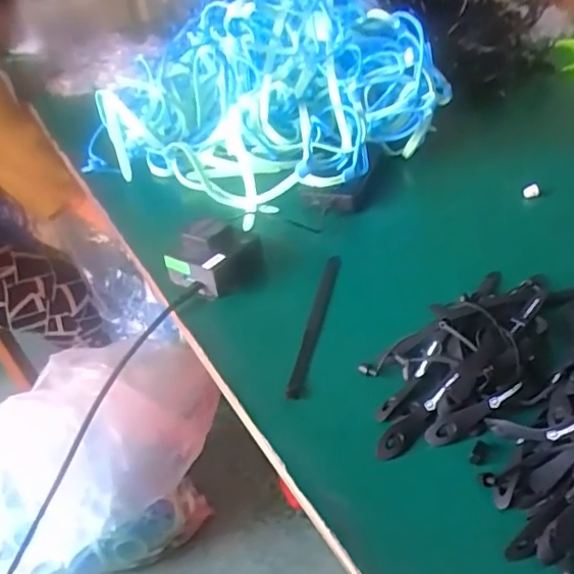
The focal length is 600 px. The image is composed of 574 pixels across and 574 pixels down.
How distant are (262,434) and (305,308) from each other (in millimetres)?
156

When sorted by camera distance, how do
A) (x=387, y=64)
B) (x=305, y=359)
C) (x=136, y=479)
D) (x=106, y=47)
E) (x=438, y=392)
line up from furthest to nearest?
(x=106, y=47) > (x=136, y=479) > (x=387, y=64) > (x=305, y=359) > (x=438, y=392)

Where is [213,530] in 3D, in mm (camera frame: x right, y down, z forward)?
(-149, 496, 1191)

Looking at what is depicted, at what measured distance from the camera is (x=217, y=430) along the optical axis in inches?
56.19

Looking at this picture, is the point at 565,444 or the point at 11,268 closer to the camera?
the point at 565,444

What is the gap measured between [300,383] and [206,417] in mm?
757

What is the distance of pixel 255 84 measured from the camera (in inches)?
34.59

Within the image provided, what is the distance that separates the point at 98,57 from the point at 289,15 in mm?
679

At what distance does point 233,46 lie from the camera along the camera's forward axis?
89.5 centimetres

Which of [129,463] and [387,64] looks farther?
[129,463]

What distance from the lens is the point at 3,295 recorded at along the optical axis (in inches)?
49.39

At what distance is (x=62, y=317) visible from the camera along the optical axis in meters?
1.359

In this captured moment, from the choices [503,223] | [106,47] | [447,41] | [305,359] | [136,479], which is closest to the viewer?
[305,359]

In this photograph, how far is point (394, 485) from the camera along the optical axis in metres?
0.405

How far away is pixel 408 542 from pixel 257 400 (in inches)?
6.43

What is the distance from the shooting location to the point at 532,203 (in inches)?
28.52

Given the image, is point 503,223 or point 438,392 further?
point 503,223

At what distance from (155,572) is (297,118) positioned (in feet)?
2.906

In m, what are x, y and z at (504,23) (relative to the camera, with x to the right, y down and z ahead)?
(0.435, -0.523, 1.220)

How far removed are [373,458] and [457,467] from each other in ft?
0.192

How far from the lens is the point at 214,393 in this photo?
1.245 m

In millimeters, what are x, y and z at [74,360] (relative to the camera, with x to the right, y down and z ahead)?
(-416, 146, 1188)

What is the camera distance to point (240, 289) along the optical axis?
1.993ft
